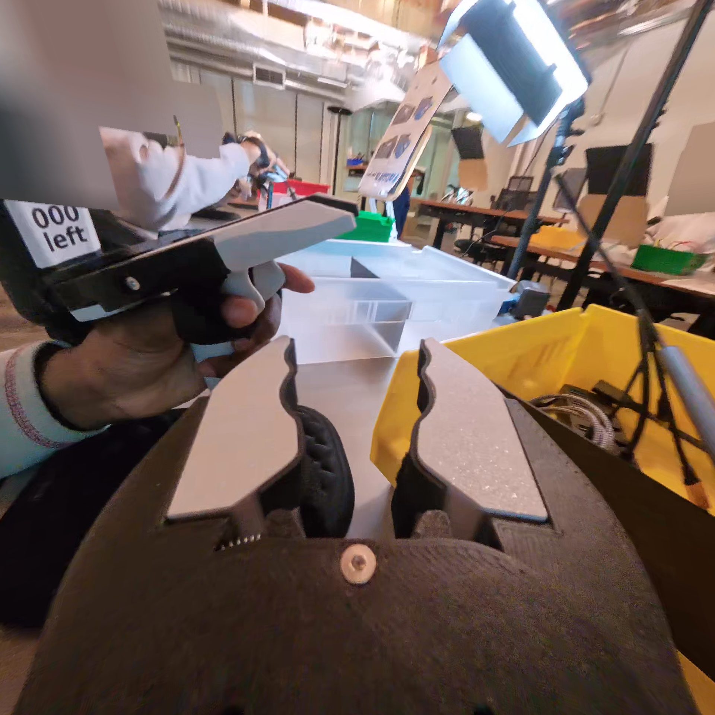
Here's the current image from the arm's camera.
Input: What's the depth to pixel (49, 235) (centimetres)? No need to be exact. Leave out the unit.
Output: 14
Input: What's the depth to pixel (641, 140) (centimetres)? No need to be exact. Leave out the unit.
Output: 109
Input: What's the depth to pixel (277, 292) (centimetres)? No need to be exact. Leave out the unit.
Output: 19
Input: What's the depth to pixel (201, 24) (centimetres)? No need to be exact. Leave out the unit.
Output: 430
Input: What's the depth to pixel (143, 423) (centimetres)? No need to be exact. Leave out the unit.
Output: 21
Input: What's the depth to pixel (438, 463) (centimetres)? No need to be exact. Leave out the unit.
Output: 7
